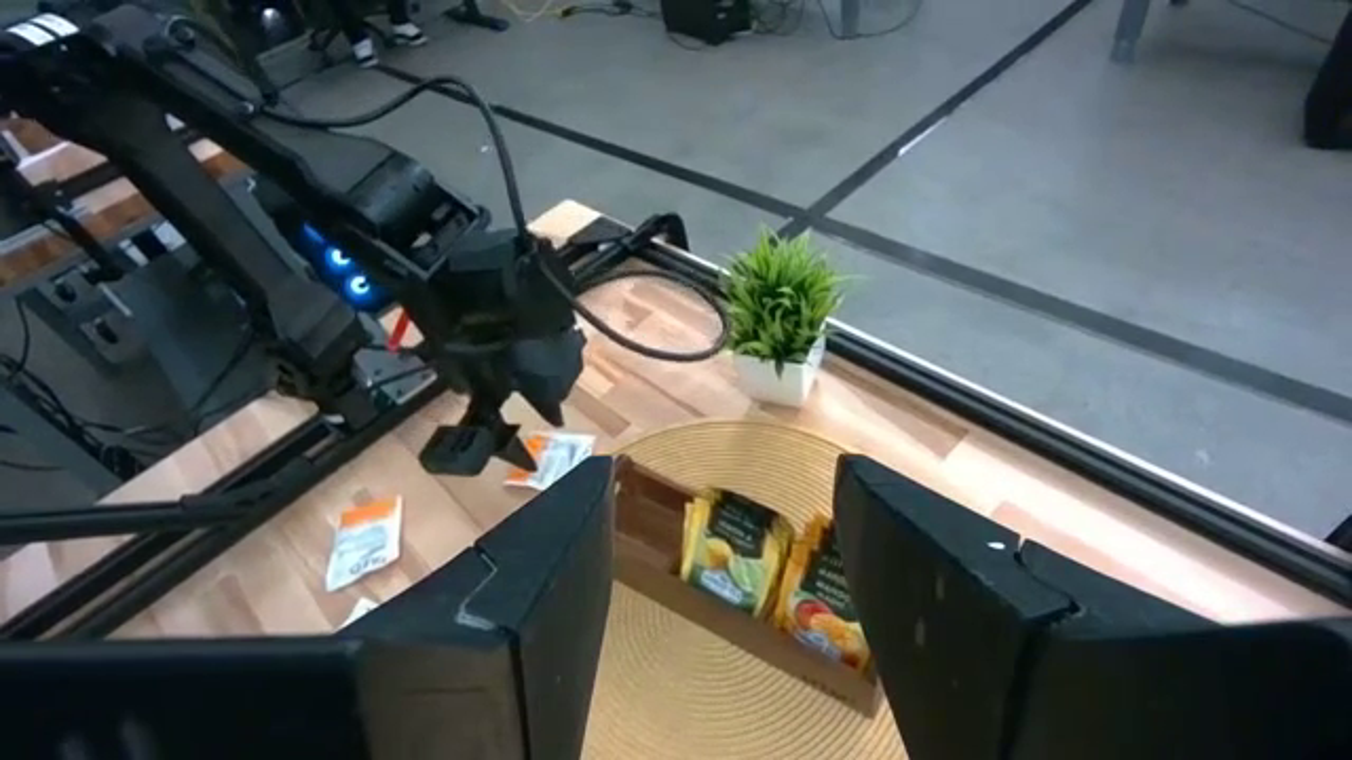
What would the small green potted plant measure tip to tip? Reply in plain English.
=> It's 6 in long.
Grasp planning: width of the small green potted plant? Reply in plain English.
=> The small green potted plant: about 3 in.
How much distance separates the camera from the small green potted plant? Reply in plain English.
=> About 22 in from the camera.
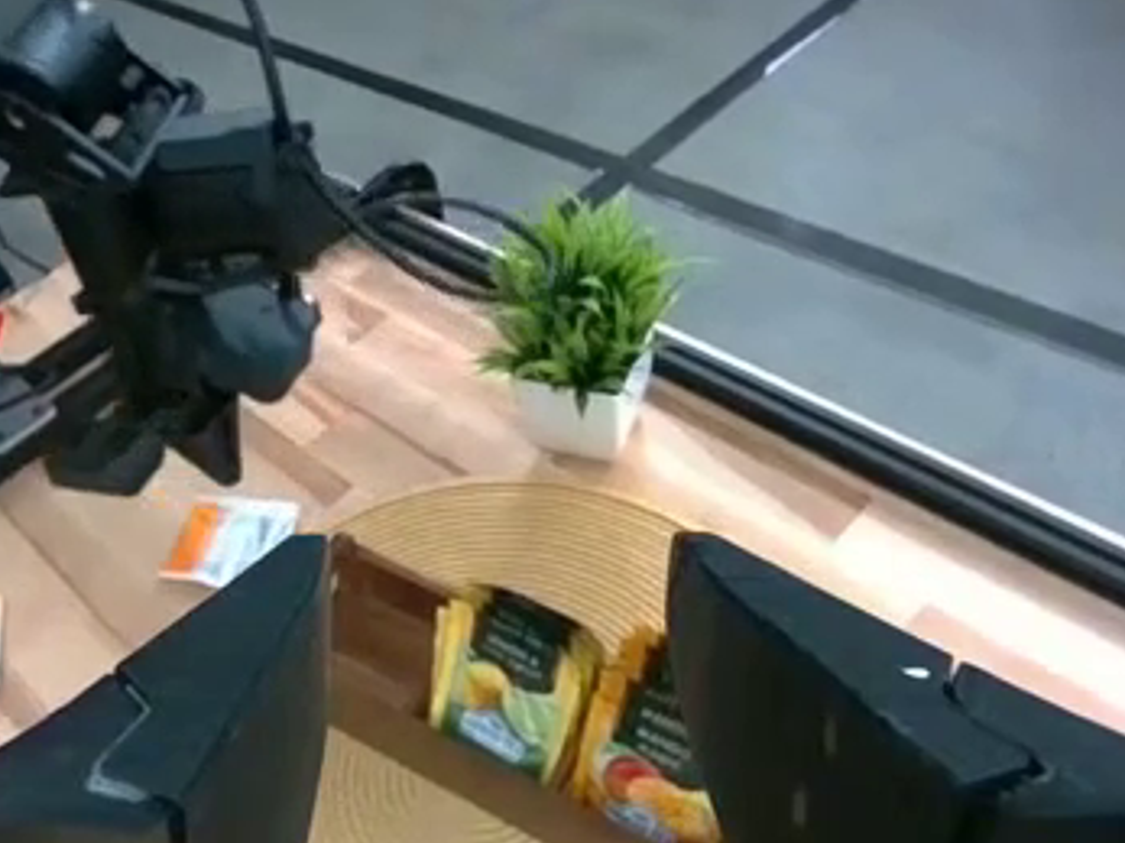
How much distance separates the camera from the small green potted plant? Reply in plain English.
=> About 22 in from the camera.
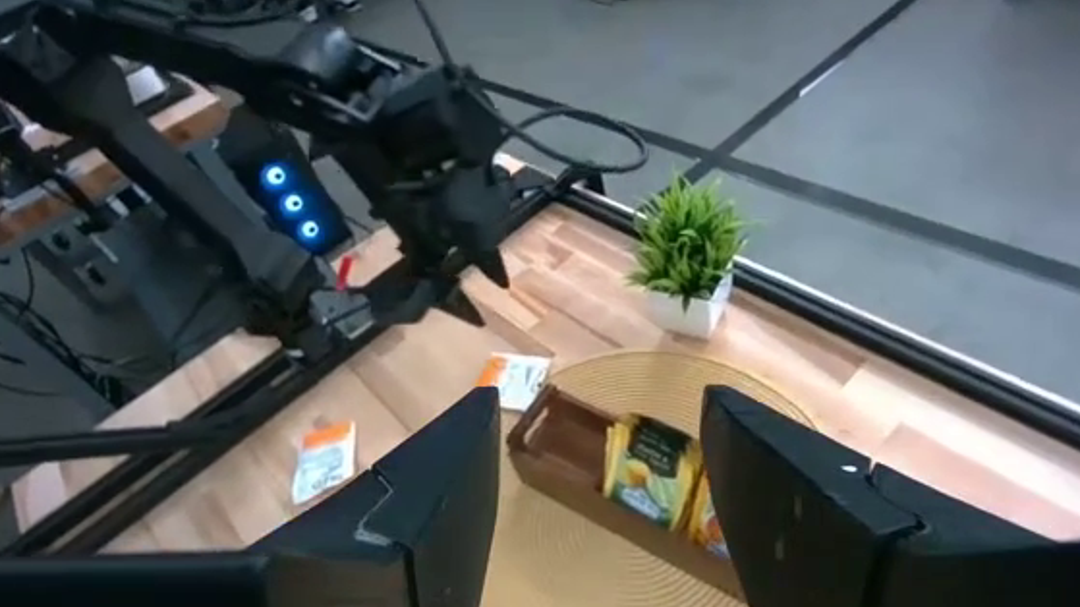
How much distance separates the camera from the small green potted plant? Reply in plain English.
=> About 22 in from the camera.
